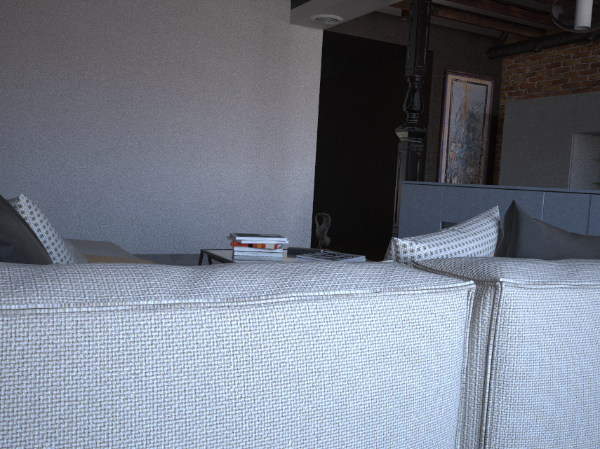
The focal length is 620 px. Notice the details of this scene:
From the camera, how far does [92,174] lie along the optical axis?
18.9ft

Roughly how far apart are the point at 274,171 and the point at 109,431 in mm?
5854

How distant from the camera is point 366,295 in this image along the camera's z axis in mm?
989

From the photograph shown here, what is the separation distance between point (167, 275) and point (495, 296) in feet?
1.91

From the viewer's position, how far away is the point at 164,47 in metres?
5.94

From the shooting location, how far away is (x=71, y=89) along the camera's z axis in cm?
561

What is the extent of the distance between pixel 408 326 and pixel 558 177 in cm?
579

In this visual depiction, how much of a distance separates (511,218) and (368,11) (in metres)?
4.71

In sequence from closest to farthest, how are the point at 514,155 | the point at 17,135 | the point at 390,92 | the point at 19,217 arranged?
the point at 19,217, the point at 17,135, the point at 514,155, the point at 390,92

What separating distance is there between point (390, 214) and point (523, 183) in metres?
1.92

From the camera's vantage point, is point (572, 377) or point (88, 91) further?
point (88, 91)

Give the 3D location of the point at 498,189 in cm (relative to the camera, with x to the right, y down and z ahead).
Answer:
(124, -22, 385)

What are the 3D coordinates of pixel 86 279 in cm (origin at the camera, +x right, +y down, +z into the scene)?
(-29, 7, 85)

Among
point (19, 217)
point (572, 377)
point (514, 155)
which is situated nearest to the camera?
point (572, 377)

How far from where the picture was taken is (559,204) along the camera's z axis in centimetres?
344

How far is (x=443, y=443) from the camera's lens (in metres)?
1.06

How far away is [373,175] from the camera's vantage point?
8461mm

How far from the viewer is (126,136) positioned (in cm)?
586

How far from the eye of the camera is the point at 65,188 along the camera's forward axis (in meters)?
5.65

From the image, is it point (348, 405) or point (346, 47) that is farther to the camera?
point (346, 47)

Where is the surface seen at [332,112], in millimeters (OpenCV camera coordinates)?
(493, -1709, 9491)

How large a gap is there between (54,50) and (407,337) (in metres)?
5.35
